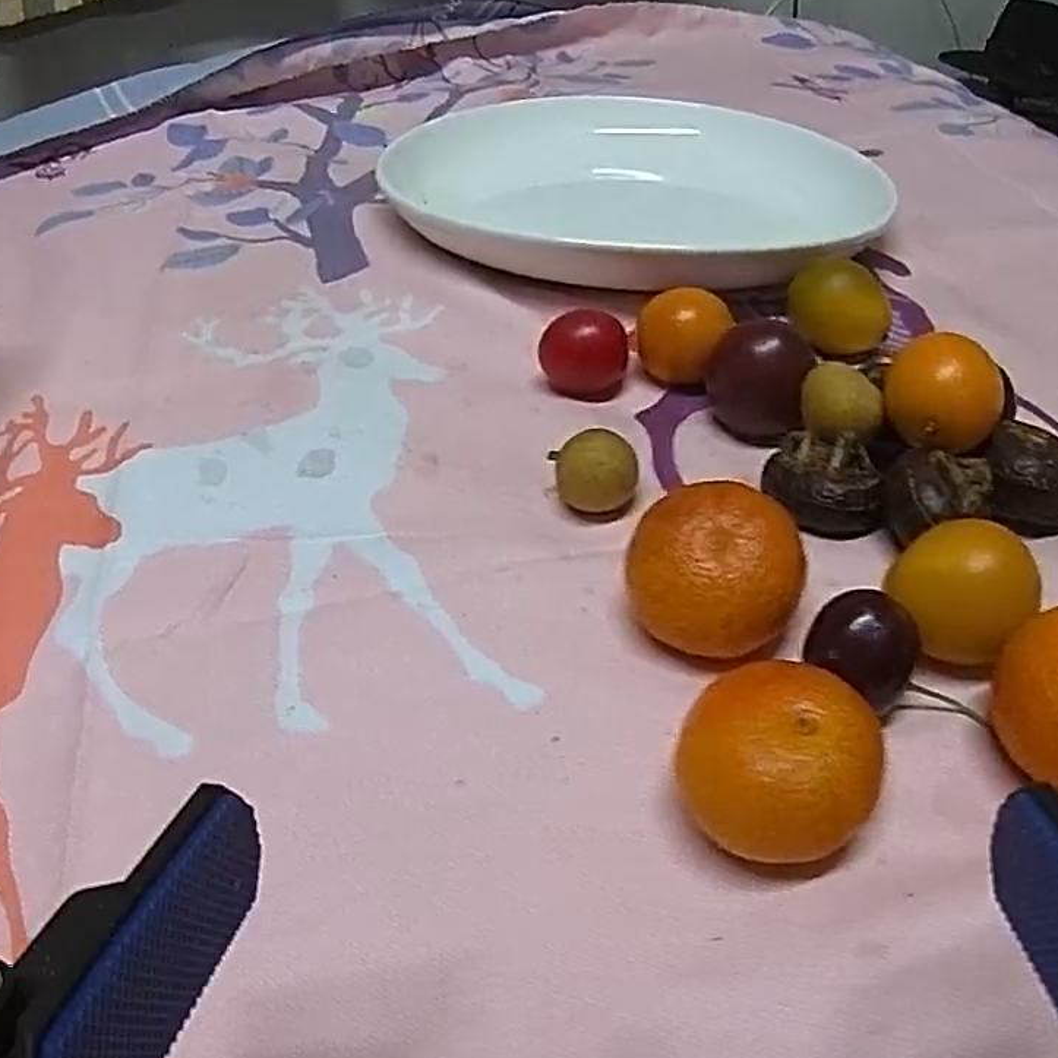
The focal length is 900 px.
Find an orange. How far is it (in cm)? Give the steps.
Pixel: (777, 754)
Opposite edges: (675, 762), (883, 762)
Span in the image = 883 - 675 = 208 px
Real span: about 4.1 cm
Depth = focal length * real span / span in the image = 900 * 4.1 / 208 = 17.7 cm
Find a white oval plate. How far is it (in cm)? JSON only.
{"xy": [590, 192], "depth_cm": 44.9}
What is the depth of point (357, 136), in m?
0.538
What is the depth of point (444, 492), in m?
0.266
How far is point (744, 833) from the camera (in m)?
0.164
